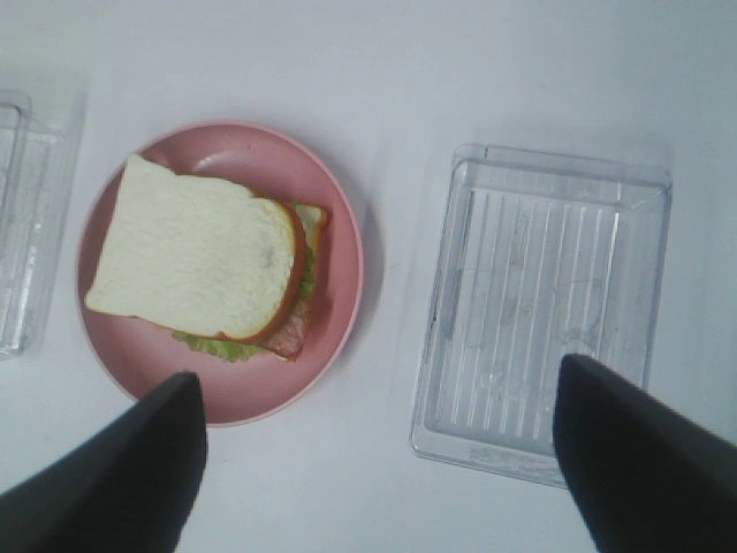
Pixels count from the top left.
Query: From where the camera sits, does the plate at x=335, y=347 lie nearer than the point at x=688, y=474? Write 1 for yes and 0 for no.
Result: 0
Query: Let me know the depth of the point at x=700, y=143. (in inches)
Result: About 15.6 inches
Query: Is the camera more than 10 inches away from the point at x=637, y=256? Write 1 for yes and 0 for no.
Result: 1
